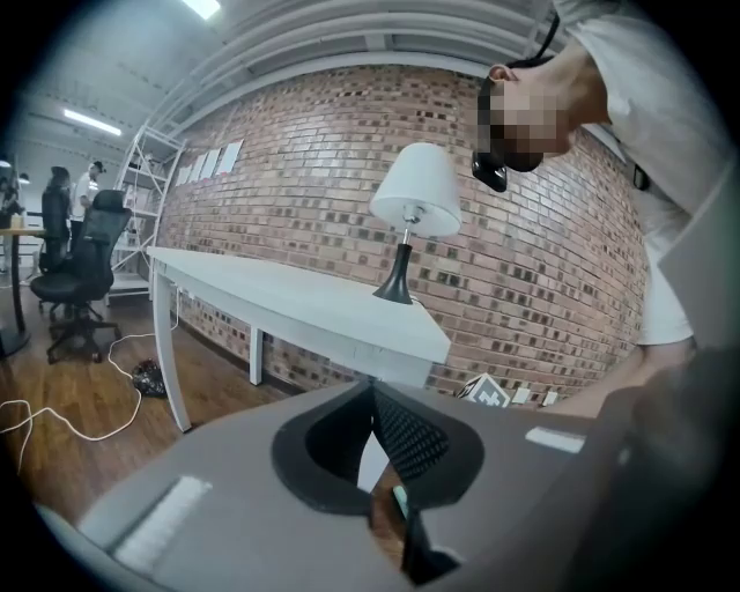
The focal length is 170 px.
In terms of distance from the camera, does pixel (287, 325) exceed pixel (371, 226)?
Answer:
No
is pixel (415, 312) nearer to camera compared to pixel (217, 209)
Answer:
Yes
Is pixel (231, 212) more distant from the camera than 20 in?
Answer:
Yes
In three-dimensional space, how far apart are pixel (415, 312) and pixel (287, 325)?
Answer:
8.1 in
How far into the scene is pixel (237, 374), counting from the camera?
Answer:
36.5 in
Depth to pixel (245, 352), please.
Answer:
38.2 in
